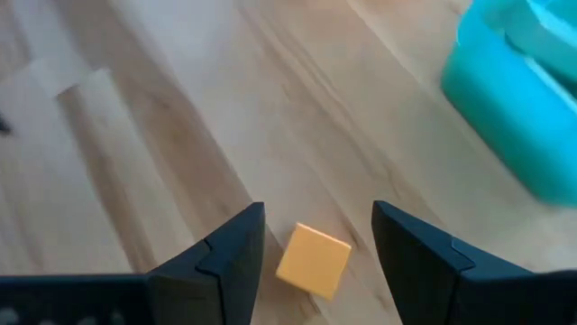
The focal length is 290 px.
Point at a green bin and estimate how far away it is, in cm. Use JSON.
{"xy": [517, 117], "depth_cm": 14.8}
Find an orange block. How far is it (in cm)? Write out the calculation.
Pixel: (312, 262)
Edges: (285, 249), (342, 273)
Span in the image = √((342 - 285)² + (273 - 249)²) = 62 px
Physical span ≈ 3.0 cm
Distance from the camera = focal length · physical span / span in the image = 290 · 3.0 / 62 = 14.0 cm
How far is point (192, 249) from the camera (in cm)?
6.9
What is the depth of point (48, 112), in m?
0.213
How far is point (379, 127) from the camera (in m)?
0.188
